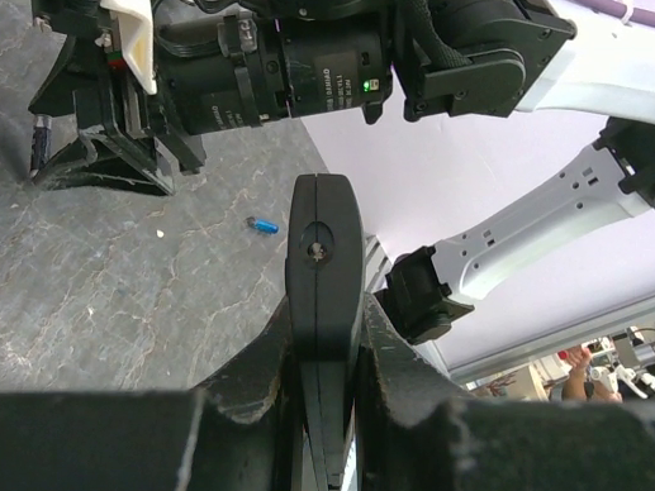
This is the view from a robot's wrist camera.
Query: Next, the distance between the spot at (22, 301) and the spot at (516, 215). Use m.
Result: Around 0.389m
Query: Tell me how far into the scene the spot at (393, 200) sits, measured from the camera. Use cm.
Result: Around 85.3cm
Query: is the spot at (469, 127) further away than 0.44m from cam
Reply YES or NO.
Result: YES
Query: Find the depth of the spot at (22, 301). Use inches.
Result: Around 10.5in
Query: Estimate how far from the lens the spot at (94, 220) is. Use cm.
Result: Around 33.4cm
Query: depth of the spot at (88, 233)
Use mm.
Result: Around 324mm
